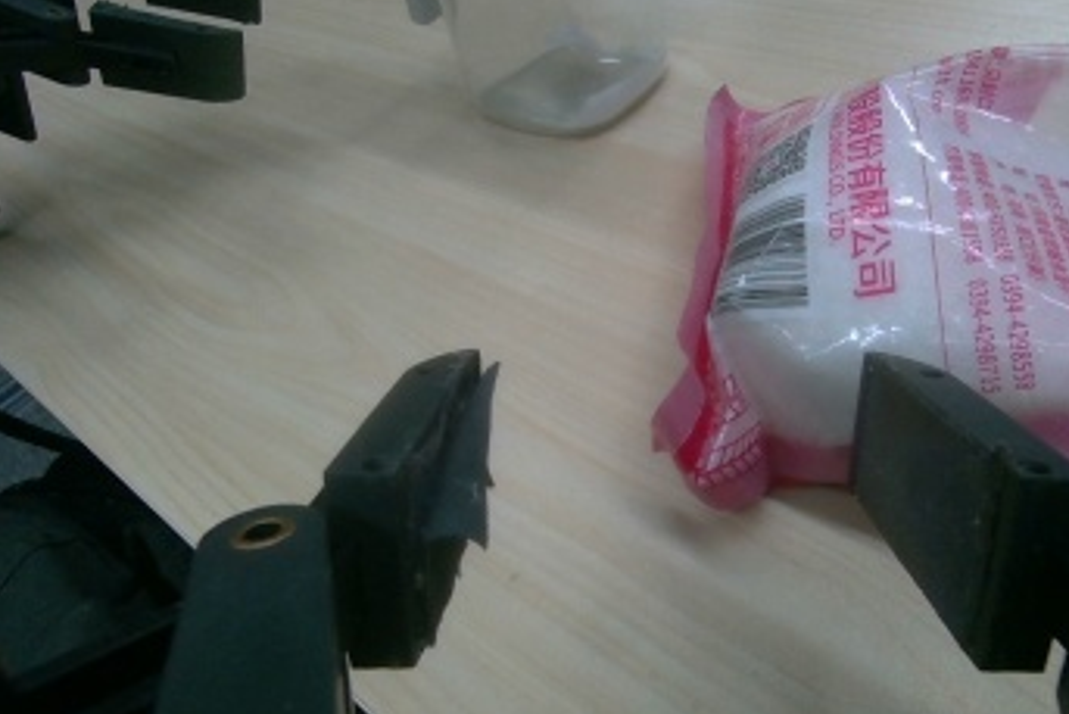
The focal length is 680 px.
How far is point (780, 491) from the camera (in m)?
0.159
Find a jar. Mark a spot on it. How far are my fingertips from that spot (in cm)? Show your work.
Where the fingertips would meet: pixel (660, 389), depth: about 11.2 cm
Jar: pixel (562, 54), depth: about 26.2 cm
Forward = object depth - fingertip depth = 26.2 - 11.2 = 15.0 cm
Right of the fingertips: about -2.6 cm
Down from the fingertips: about -12.1 cm
Distance = sqrt(forward^2 + right^2 + down^2) = sqrt(15.0^2 + (-2.6)^2 + (-12.1)^2) = 19.4 cm
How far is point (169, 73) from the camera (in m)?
0.216
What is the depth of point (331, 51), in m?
0.351
